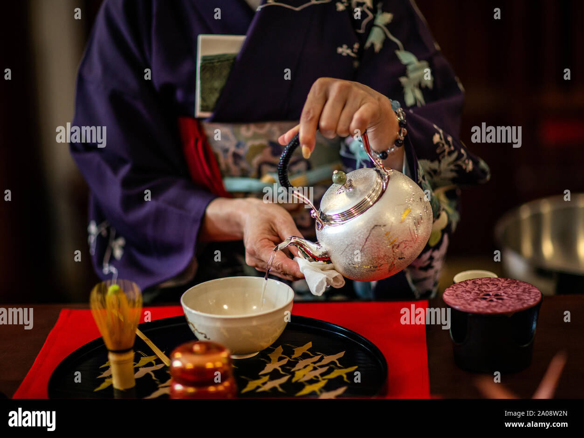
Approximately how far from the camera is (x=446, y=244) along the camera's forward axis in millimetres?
1056

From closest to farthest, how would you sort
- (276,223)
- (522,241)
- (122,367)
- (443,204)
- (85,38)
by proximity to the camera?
1. (122,367)
2. (276,223)
3. (443,204)
4. (522,241)
5. (85,38)

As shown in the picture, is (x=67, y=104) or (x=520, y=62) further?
(x=520, y=62)

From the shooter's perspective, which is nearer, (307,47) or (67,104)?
(307,47)

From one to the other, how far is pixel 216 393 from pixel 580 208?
4.99ft

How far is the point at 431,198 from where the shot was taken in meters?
0.91

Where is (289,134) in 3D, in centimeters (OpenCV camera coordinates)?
(0, -10, 74)

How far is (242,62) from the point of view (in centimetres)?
103

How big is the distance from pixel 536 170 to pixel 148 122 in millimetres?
1986

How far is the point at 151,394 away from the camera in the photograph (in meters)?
0.65

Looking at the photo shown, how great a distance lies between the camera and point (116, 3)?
42.9 inches

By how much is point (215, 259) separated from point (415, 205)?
518mm

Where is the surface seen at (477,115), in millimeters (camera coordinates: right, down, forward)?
(774, -430, 2559)

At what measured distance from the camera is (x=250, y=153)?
1.08 m

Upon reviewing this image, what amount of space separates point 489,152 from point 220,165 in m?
1.81

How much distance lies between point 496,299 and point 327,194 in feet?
0.73

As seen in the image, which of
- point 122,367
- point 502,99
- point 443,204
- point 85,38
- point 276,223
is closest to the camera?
point 122,367

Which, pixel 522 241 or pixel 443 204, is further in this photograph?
pixel 522 241

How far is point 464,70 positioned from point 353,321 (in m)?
1.91

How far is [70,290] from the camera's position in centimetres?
219

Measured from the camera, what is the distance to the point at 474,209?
2667mm

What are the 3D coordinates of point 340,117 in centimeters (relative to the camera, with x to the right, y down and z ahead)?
(6, -12, 71)

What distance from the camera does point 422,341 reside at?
2.57 ft
